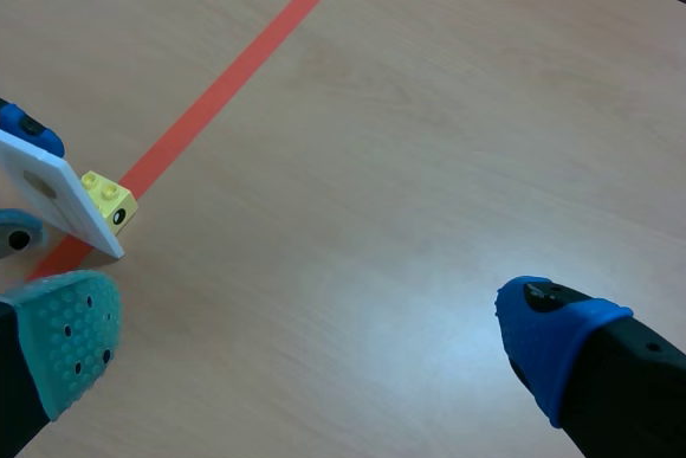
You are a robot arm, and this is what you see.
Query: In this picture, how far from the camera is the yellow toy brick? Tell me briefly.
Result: Roughly 11.4 inches from the viewpoint.
